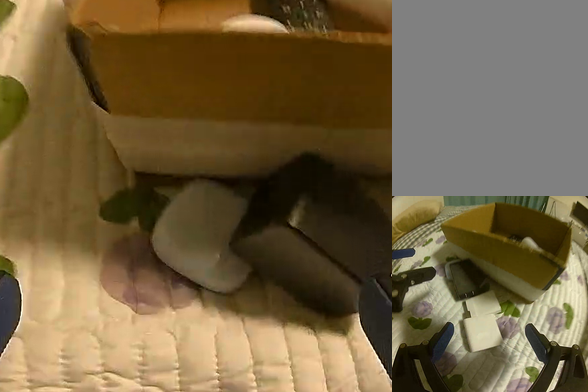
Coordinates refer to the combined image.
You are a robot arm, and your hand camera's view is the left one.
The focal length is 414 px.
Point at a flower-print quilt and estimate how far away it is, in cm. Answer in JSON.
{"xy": [85, 369], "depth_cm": 14.7}
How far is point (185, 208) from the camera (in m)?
0.19
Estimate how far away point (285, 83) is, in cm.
13.4
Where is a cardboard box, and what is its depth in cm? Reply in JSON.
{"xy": [311, 88], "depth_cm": 13.5}
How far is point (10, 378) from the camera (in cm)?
14.2
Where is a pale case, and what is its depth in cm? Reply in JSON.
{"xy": [201, 235], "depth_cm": 18.0}
